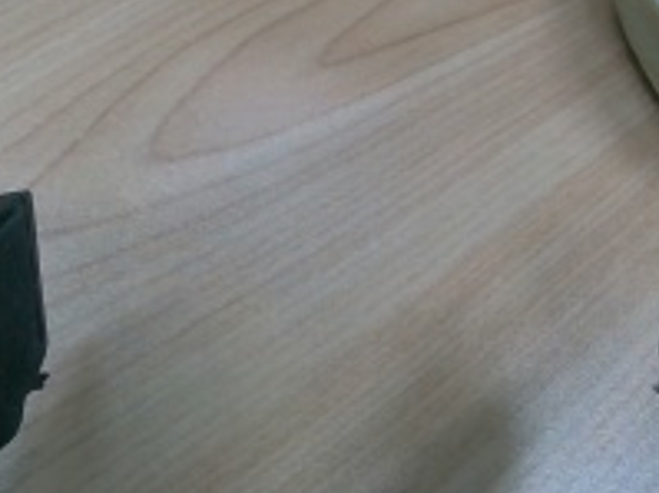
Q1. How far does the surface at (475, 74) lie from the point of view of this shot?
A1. About 15 centimetres.

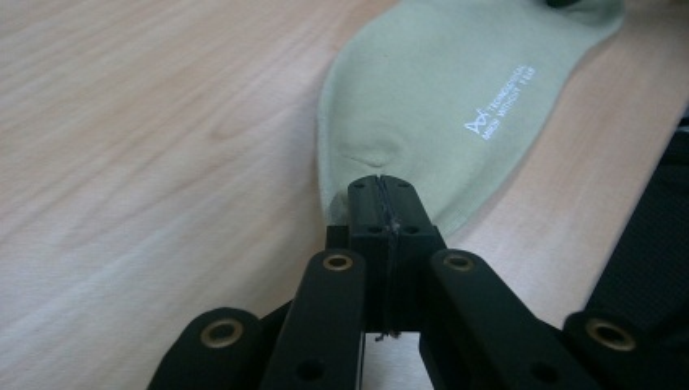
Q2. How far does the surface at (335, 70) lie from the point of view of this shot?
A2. About 12 centimetres.

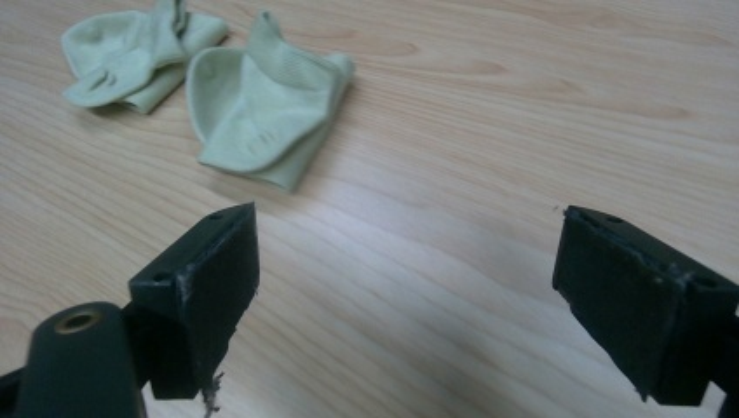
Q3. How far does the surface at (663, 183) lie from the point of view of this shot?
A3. About 16 centimetres.

